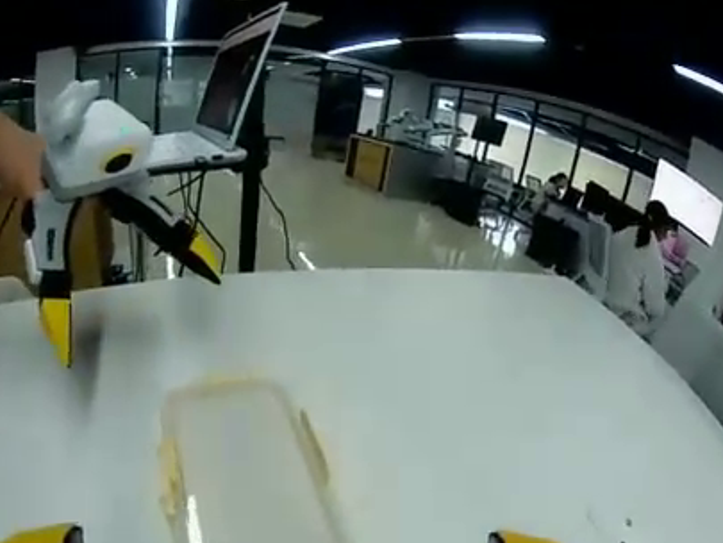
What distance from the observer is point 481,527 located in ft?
0.727

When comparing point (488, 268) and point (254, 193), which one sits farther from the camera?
point (488, 268)

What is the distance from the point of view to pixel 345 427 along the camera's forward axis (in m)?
0.285

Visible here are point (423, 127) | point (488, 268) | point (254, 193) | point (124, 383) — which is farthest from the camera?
point (423, 127)

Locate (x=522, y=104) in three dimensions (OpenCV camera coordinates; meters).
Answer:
(2.608, -2.704, 5.148)

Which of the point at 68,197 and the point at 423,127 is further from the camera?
the point at 423,127

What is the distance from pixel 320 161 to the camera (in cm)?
617.4

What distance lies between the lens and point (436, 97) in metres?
6.219

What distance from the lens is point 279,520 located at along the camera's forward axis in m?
0.194

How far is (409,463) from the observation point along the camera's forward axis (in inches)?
10.48

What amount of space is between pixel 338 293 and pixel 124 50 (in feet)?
20.328

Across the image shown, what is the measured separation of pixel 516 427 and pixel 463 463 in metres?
0.093

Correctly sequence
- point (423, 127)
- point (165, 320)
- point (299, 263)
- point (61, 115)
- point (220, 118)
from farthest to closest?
1. point (423, 127)
2. point (299, 263)
3. point (220, 118)
4. point (165, 320)
5. point (61, 115)

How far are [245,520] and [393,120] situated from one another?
569.0 cm

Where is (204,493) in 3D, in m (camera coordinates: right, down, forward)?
(-0.098, 0.142, 0.196)

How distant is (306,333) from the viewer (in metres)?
0.397

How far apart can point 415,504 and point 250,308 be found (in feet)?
0.927

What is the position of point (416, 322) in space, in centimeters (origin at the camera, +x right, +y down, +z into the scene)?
(7.2, 6.3, 47.7)

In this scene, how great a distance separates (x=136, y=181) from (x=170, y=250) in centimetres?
7.1

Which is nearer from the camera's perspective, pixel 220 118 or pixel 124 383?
pixel 124 383

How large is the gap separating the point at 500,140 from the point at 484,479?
448.5 cm

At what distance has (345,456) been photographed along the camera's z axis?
0.258 metres

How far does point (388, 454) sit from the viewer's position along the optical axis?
0.885 ft
